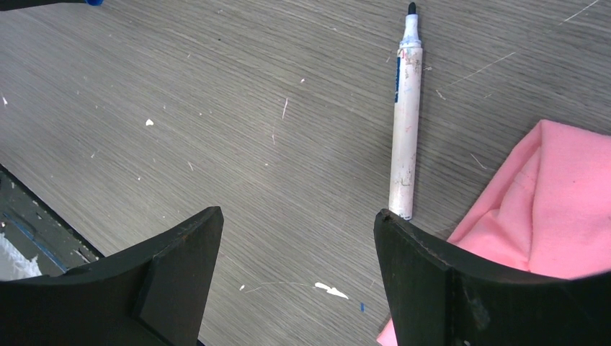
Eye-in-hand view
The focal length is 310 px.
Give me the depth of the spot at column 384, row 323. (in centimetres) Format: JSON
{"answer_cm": 23.8}
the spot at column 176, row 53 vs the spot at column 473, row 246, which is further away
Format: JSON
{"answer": "spot at column 176, row 53"}
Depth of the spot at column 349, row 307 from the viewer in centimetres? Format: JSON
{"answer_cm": 24.8}
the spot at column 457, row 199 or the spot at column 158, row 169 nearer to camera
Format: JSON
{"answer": "spot at column 457, row 199"}
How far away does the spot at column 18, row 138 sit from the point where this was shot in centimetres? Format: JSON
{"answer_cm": 42.1}
